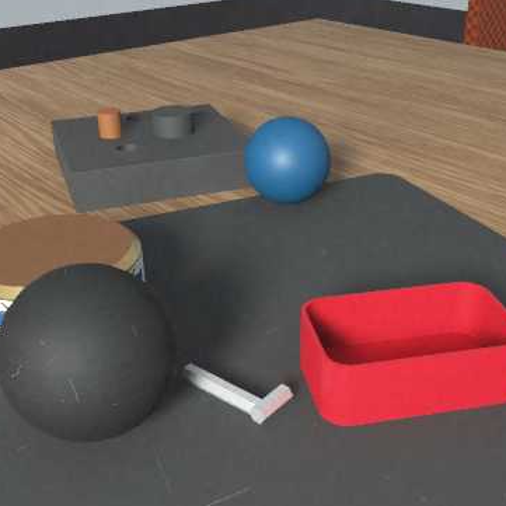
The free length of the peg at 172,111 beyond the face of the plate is 0.6 inches.
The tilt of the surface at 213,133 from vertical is 90°.
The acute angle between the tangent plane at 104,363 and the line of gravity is 27°.
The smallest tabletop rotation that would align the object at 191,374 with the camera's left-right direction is 40°.
